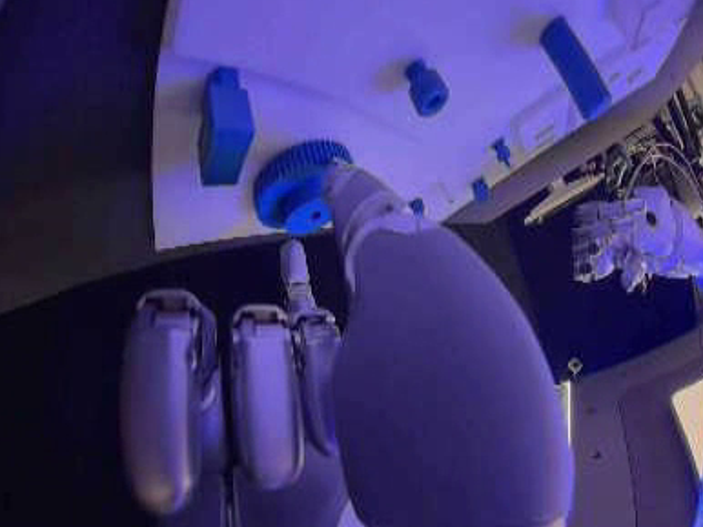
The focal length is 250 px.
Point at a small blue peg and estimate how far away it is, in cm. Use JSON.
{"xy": [425, 86], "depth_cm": 7.1}
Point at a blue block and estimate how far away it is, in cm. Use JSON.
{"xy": [224, 124], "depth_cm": 5.4}
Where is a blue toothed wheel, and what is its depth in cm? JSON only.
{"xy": [301, 183], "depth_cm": 11.5}
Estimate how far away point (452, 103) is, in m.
0.107
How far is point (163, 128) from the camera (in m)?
0.063
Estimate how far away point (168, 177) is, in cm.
8.3
